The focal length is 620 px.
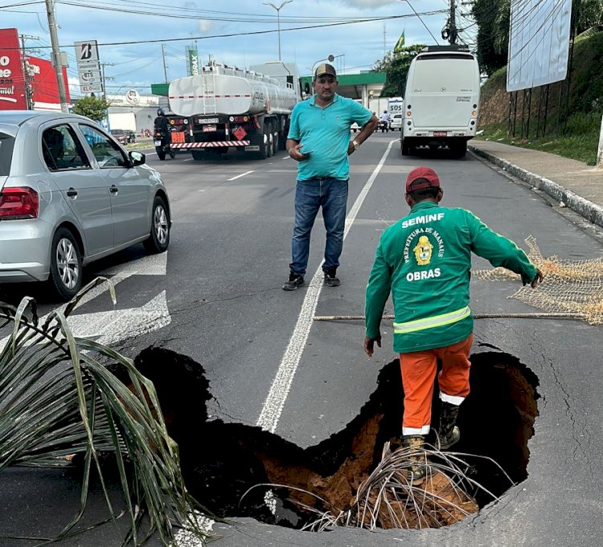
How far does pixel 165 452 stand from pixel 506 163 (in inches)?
652

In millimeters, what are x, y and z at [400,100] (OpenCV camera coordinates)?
(8322, -14556, 51844)

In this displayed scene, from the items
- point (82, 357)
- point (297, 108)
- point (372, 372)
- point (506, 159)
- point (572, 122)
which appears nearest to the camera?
point (82, 357)

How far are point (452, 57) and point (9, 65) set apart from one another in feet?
147

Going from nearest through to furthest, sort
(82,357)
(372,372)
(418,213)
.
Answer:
(82,357) → (418,213) → (372,372)

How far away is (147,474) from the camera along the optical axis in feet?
7.99

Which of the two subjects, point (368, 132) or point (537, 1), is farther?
point (537, 1)

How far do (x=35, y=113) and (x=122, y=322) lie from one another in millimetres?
2348

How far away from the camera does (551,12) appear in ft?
62.8

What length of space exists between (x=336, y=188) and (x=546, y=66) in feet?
55.6

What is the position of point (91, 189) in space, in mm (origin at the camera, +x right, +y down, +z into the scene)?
(-2053, -816, 6039)

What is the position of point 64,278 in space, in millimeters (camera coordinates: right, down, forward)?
(-2170, 44, 5668)

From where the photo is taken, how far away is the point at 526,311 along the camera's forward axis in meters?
5.22

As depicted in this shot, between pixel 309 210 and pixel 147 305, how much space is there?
1692 mm

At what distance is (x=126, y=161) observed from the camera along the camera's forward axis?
22.9 ft

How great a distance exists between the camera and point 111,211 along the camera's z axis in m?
6.41

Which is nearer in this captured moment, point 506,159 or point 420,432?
point 420,432

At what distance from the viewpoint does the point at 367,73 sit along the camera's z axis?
76.5m

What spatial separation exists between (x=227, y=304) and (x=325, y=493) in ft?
8.64

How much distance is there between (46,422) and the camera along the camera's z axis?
9.07 ft

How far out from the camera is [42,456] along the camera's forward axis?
9.47ft

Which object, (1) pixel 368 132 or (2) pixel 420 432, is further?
(1) pixel 368 132

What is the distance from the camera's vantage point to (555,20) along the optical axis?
18.6 meters
